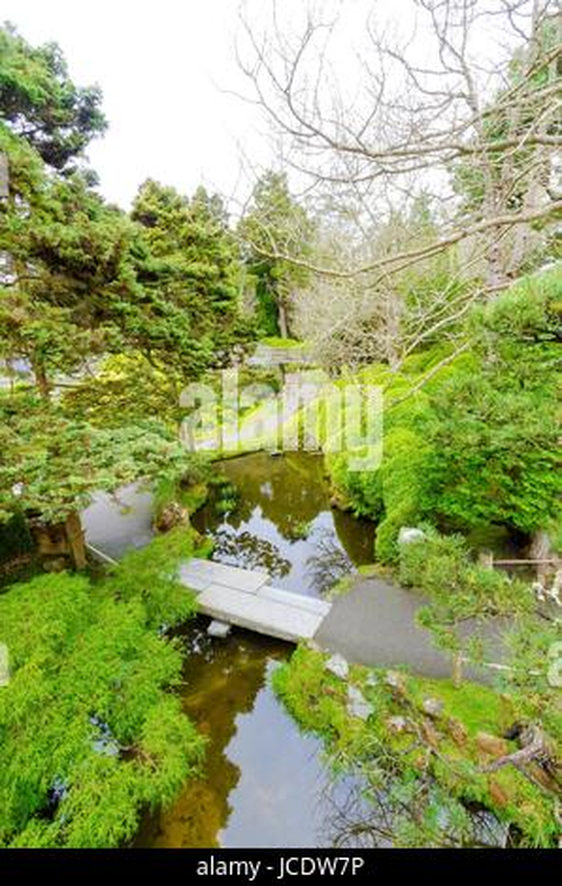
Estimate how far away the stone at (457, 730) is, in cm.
404.7
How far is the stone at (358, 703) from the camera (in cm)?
444.7
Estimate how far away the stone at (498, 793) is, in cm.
354.6
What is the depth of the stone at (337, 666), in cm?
479.7
